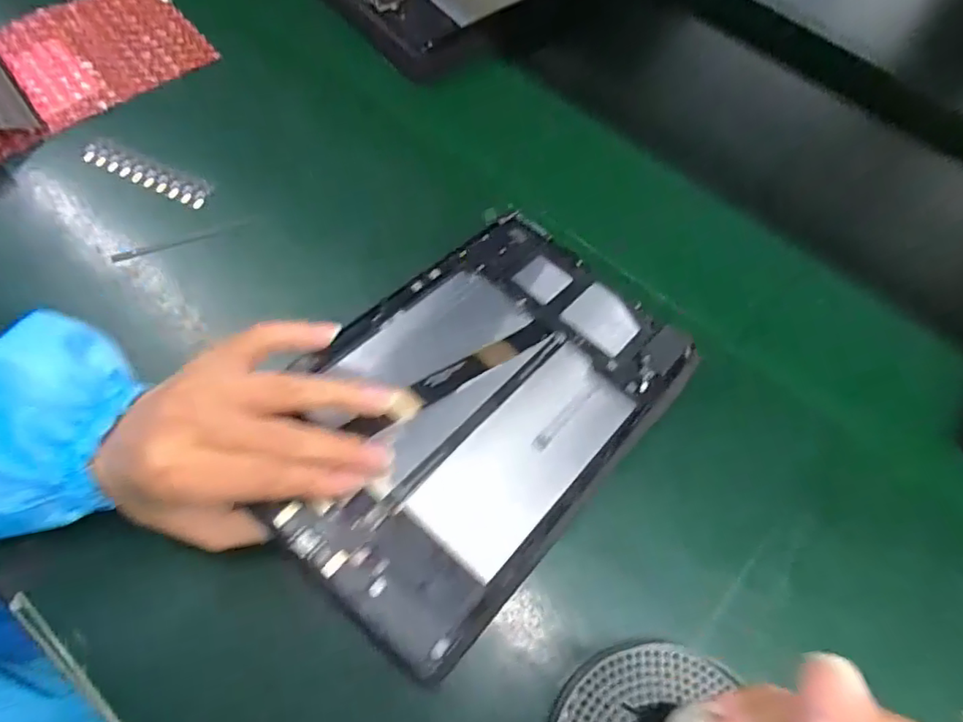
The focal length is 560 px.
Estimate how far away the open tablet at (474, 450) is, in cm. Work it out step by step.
Opposite edges: (585, 264), (320, 584)
True span ≈ 22.0 cm
Apparent span = √((585 − 320)² + (584 − 264)²) = 415 px
Distance from the camera = focal length × true span / apparent span = 560 × 22.0 / 415 = 29.7 cm
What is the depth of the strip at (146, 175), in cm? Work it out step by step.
Opposite edges: (84, 147), (208, 198)
True span ≈ 9.6 cm
Apparent span = √((208 − 84)² + (198 − 147)²) = 134 px
Distance from the camera = focal length × true span / apparent span = 560 × 9.6 / 134 = 40.1 cm
